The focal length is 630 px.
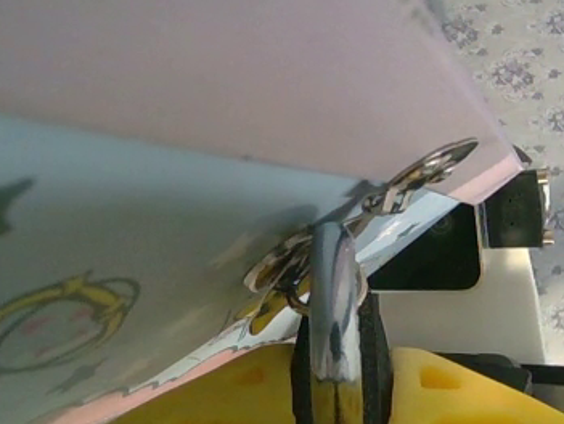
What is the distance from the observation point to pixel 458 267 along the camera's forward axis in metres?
0.201

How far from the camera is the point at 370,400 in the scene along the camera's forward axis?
73 mm

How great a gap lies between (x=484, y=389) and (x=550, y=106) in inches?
28.05

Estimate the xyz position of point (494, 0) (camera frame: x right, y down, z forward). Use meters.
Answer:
(0.257, -0.256, 0.727)

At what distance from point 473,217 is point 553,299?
59.3 cm

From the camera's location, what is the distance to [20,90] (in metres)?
0.039

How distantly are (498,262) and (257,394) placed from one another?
141 millimetres

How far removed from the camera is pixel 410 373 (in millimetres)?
83

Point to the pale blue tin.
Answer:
(2, 248)

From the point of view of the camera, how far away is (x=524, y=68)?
720 mm

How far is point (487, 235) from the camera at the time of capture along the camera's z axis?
19.6 cm

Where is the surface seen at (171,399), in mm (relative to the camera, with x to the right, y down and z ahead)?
(-13, 22, 79)

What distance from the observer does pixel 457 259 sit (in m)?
0.200

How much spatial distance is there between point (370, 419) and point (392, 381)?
0.040 feet

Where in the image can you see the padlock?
[336, 304]

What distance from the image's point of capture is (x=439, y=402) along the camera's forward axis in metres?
0.075
